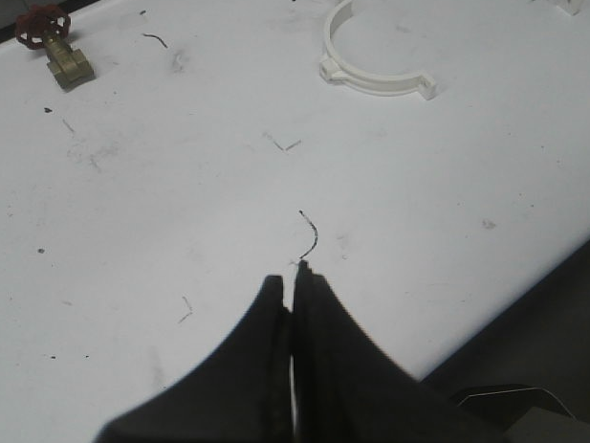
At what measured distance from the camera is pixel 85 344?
0.339m

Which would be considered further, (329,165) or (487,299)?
(329,165)

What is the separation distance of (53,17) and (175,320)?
1.033ft

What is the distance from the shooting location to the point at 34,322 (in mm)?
347

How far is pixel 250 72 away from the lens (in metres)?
0.452

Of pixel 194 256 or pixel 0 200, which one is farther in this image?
pixel 0 200

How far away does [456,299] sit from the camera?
0.346 m

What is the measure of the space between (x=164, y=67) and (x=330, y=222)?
232mm

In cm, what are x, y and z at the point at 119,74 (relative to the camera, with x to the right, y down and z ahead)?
(-17.1, -14.3, 45.5)

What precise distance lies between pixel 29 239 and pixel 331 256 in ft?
0.788

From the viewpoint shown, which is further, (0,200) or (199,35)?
(199,35)

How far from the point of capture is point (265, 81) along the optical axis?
1.464 feet

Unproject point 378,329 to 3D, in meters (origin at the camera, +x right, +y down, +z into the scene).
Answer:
(0.059, 0.077, 0.338)

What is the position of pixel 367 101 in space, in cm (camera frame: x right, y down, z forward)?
(6.8, -11.1, 43.2)

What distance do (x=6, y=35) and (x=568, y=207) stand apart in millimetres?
557

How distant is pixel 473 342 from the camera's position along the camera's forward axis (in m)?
0.339

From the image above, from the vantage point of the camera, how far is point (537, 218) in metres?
0.374

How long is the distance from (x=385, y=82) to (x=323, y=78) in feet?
0.199

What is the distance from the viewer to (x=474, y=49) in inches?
18.02

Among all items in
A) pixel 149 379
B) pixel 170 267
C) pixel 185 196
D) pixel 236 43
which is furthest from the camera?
pixel 236 43

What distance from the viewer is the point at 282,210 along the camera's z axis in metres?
0.384

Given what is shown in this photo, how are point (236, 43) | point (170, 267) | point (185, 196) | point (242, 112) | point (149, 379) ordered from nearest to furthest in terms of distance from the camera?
1. point (149, 379)
2. point (170, 267)
3. point (185, 196)
4. point (242, 112)
5. point (236, 43)

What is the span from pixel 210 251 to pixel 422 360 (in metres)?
0.174
